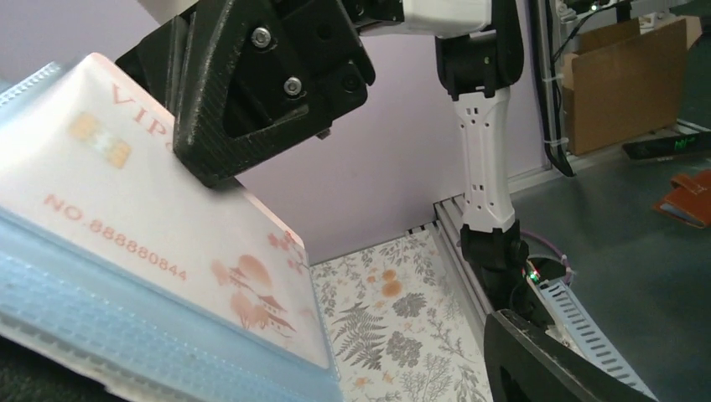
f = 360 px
[INFO] viewer distance to the spot at pixel (495, 276): 56.0 cm
[INFO] farther one between the spot at pixel (370, 121) and the spot at pixel (255, 330): the spot at pixel (370, 121)
[INFO] the spot at pixel (558, 75) depth: 72.9 cm
[INFO] camera-to-spot at pixel (476, 363) distance: 52.2 cm
